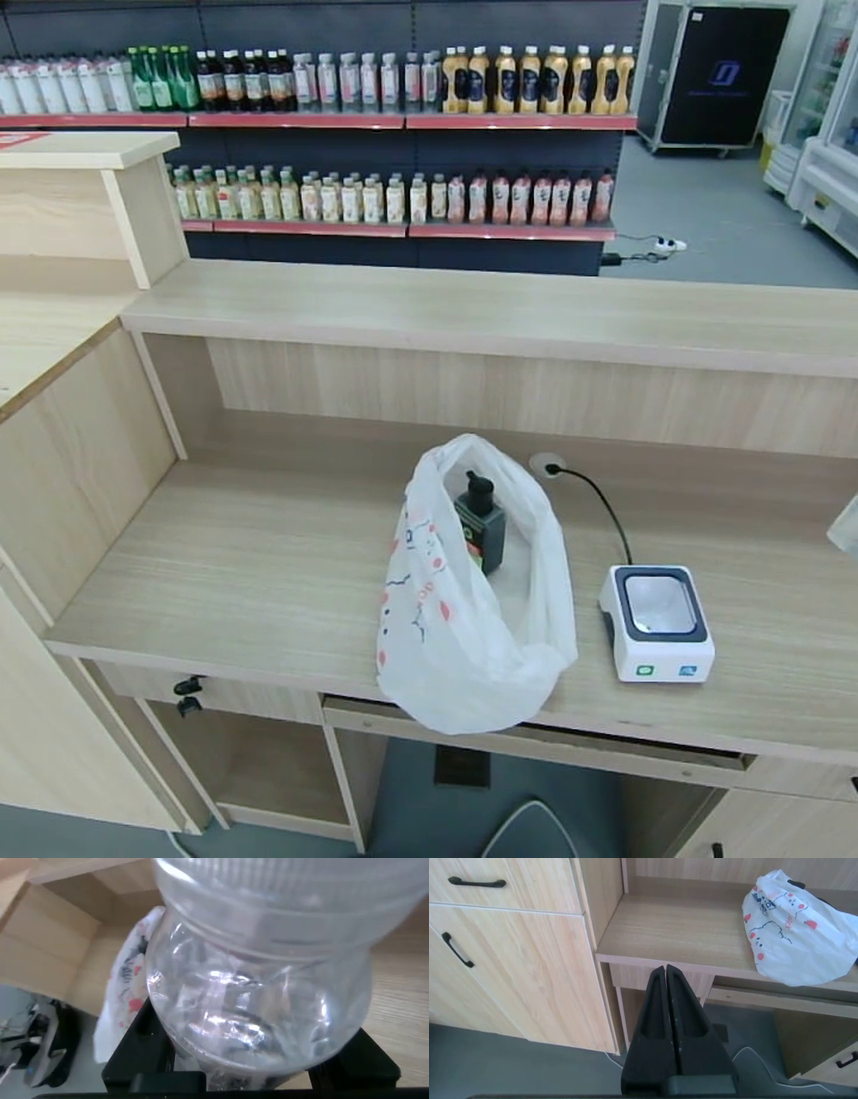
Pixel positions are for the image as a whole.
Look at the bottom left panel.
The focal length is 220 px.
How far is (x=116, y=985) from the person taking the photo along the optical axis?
0.487 metres

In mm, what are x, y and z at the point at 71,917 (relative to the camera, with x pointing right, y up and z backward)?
(-483, 208, -740)

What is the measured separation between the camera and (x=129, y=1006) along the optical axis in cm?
47.4

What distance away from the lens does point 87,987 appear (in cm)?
69.8

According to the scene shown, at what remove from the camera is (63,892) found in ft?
2.313

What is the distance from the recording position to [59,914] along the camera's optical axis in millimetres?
713

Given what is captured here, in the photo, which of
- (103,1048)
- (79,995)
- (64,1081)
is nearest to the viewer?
(103,1048)

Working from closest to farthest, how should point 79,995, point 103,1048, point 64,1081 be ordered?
point 103,1048 → point 79,995 → point 64,1081

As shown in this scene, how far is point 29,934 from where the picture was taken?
2.208 ft

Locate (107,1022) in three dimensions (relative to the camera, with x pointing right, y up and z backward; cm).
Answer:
(-24.0, -10.0, -49.2)

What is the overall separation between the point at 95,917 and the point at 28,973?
279 mm

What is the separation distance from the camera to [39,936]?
0.692 metres

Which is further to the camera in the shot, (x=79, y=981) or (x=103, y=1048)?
(x=79, y=981)

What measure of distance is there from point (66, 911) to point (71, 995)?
285mm

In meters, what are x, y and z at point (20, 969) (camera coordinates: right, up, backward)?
(-0.601, 0.029, -0.674)

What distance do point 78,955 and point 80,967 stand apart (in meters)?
0.056

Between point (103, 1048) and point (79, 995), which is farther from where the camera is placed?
point (79, 995)

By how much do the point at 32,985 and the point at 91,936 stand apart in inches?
9.58

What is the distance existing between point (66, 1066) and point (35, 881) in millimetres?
1225

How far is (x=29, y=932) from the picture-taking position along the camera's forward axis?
2.204ft

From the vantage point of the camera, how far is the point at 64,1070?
138.8cm

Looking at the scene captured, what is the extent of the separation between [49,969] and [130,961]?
1.489 feet
